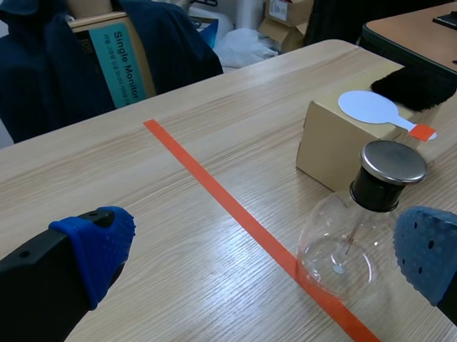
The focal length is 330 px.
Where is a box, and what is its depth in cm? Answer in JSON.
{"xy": [108, 38], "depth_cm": 54.6}
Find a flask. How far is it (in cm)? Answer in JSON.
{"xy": [345, 247], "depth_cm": 31.2}
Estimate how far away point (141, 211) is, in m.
0.406
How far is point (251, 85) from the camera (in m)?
0.610
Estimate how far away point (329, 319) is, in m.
0.319
